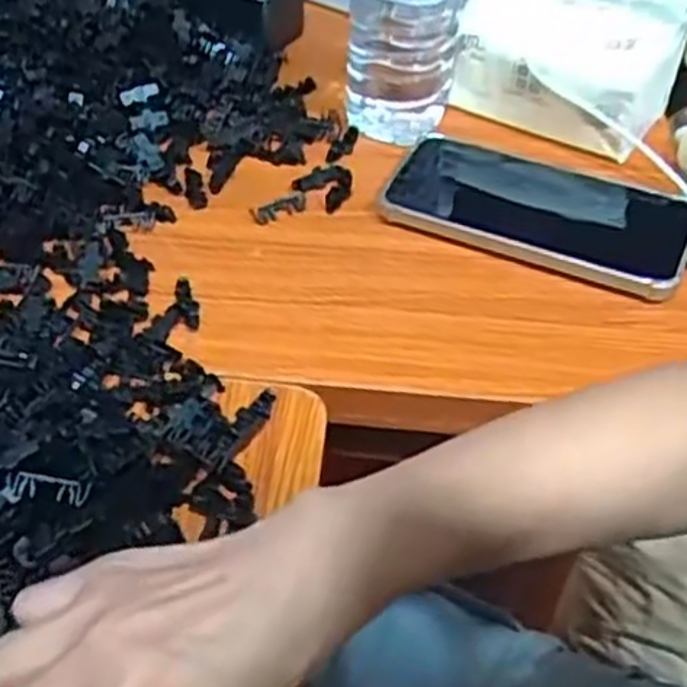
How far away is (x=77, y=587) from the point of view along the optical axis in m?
0.305

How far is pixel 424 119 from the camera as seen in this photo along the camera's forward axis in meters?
0.617

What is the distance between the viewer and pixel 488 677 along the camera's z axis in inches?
20.53

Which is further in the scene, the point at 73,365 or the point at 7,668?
the point at 73,365

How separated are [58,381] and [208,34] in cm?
32.7

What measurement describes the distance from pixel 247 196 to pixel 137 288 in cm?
10.2

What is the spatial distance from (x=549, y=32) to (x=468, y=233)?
14.9 centimetres

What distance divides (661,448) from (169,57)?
420 millimetres

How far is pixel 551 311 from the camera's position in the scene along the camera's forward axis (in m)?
0.496

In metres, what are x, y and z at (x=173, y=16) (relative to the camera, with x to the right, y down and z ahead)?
(-0.121, -0.233, 0.629)

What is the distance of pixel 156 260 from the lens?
51.1cm

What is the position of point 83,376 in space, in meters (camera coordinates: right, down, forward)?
(-0.124, 0.016, 0.424)

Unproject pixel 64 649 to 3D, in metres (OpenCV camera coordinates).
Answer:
(-0.091, 0.099, 0.292)

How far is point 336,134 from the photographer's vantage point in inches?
23.43

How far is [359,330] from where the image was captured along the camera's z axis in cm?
48.2

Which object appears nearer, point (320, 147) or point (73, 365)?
point (73, 365)

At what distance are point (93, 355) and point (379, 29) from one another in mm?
273

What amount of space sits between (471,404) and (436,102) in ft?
0.775

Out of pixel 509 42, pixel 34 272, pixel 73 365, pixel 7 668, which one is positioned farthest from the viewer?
pixel 509 42

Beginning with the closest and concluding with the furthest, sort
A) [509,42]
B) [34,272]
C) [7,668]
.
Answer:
[7,668] < [34,272] < [509,42]

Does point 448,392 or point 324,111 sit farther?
point 324,111

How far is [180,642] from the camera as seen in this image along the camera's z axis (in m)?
0.283

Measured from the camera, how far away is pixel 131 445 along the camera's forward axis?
0.402 m
